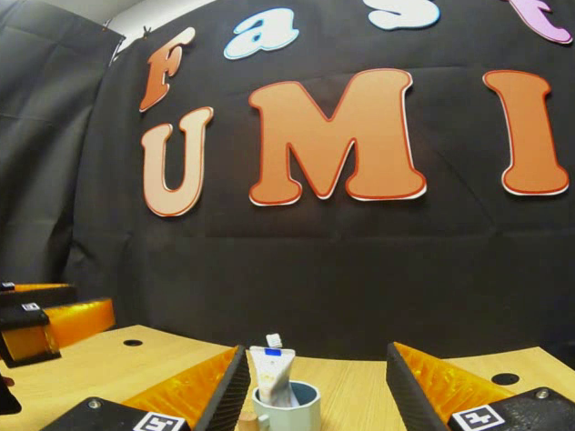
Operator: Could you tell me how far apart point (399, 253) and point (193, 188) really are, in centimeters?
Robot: That's roughly 52.9 cm.
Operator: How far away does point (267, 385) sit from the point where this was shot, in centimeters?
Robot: Close to 24.3 cm.
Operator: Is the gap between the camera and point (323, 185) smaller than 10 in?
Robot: No.
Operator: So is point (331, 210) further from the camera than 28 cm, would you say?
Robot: Yes.
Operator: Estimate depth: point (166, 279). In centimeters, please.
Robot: It's roughly 77.5 cm from the lens.
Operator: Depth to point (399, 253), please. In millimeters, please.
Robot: 506 mm.
